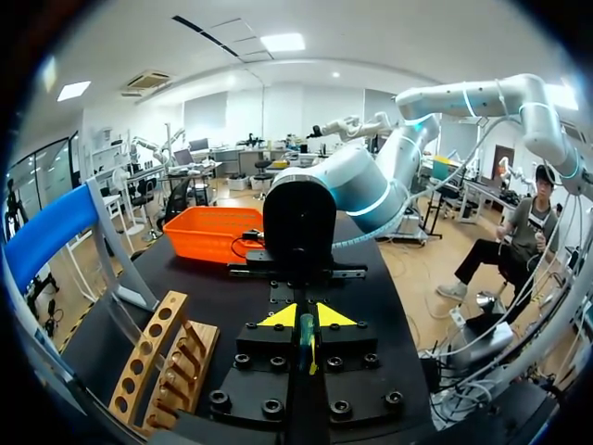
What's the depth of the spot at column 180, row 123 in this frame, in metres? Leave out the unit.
4.56
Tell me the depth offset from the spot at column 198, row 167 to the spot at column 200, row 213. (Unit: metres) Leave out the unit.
-1.17
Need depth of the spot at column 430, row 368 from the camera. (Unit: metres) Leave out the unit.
0.64
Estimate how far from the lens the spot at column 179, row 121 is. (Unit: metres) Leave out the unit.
4.50
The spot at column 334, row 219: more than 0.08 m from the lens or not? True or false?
true
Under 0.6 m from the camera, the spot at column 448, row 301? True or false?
false
